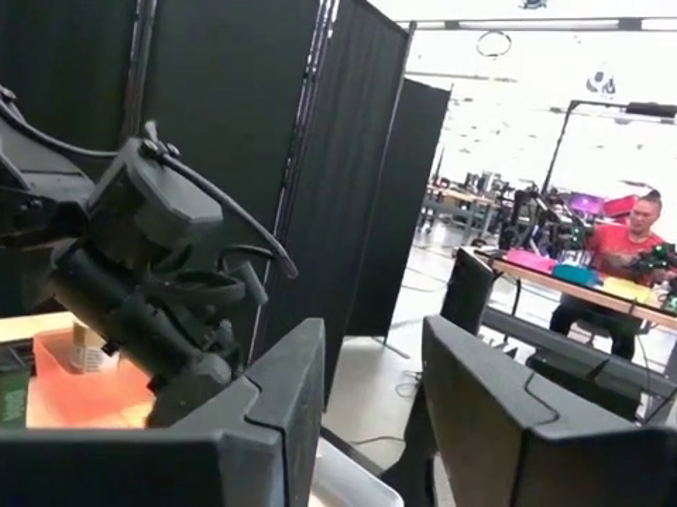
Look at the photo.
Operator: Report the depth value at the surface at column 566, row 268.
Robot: Approximately 8.1 ft
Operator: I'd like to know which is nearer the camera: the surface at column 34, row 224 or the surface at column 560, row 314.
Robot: The surface at column 34, row 224
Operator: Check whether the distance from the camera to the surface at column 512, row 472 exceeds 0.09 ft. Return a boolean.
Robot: True
